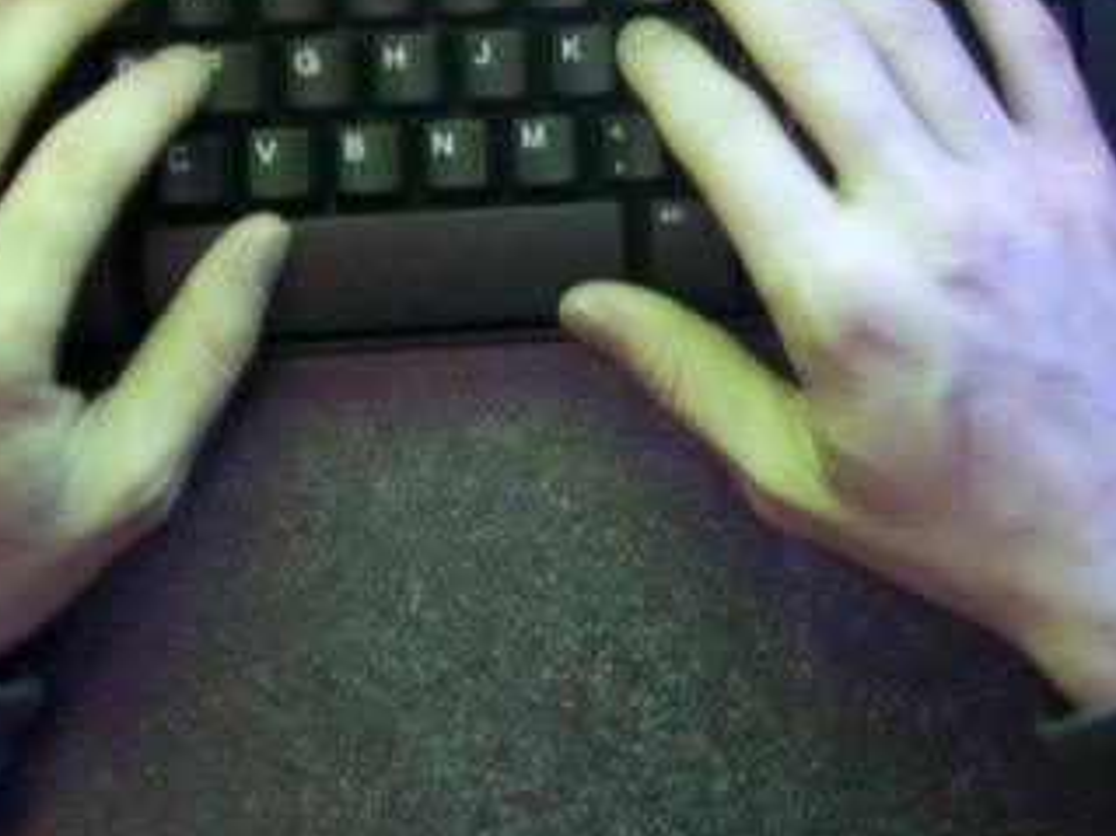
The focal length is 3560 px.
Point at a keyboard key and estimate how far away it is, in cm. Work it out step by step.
Pixel: (418, 267)
Opposite edges: (145, 285), (620, 253)
Span in pixels = √((620 - 145)² + (285 - 253)²) = 476 px
Real span ≈ 10.5 cm
Depth = focal length × real span / span in pixels = 3560 × 10.5 / 476 = 78.5 cm
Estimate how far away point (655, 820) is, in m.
0.799
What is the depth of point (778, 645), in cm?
80.7
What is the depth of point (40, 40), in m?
0.761
